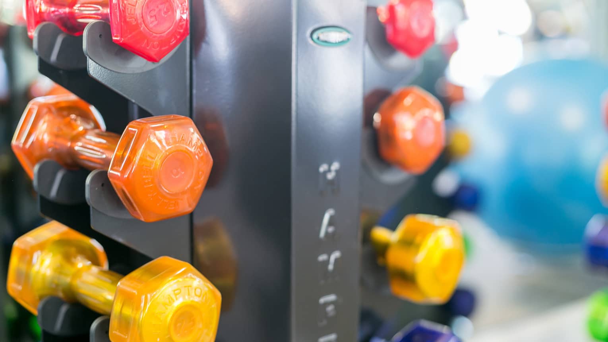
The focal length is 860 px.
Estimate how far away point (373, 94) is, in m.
0.796
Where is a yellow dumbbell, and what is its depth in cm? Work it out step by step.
Location: (421, 257)
Edges: (375, 227), (454, 288)
Size in pixels = √((454 - 375)² + (288 - 227)²) = 100 px
Actual size ≈ 9.0 cm
Depth = focal length · actual size / size in pixels = 860 · 9.0 / 100 = 77.4 cm
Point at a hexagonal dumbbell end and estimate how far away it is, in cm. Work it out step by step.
Location: (160, 167)
Edges: (142, 220), (178, 115)
Size in pixels = √((178 - 142)² + (220 - 115)²) = 111 px
Actual size ≈ 7.8 cm
Depth = focal length · actual size / size in pixels = 860 · 7.8 / 111 = 60.4 cm
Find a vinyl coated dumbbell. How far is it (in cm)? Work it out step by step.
Location: (130, 158)
Edges: (20, 122), (205, 182)
Size in pixels = √((205 - 20)² + (182 - 122)²) = 194 px
Actual size ≈ 13.9 cm
Depth = focal length · actual size / size in pixels = 860 · 13.9 / 194 = 61.6 cm
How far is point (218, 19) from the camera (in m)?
0.666
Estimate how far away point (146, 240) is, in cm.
66.5
